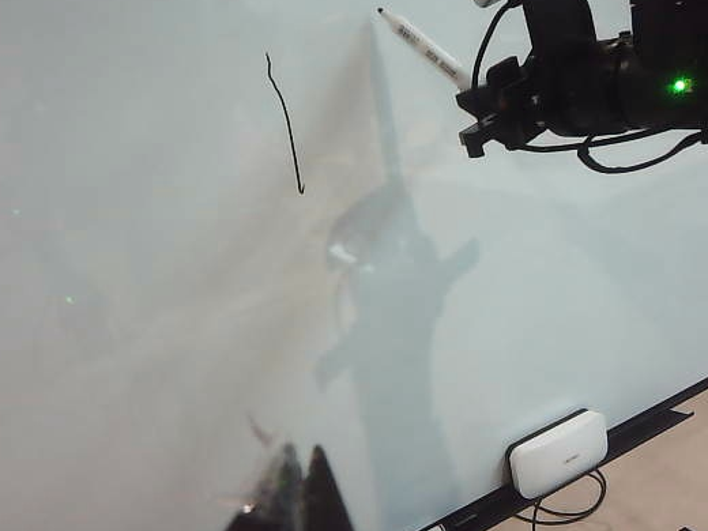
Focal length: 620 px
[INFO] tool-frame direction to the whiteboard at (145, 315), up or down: down
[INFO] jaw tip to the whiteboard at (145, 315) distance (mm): 449
